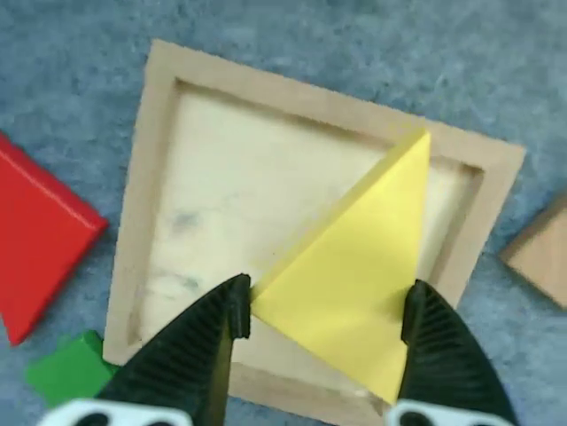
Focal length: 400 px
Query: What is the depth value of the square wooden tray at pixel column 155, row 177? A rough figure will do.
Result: ~0.14 metres
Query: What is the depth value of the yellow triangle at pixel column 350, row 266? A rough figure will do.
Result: ~0.11 metres
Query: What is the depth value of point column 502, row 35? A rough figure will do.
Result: ~0.12 metres
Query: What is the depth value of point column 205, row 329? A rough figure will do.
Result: ~0.10 metres
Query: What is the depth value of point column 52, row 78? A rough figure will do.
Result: ~0.14 metres
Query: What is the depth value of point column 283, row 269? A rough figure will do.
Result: ~0.11 metres
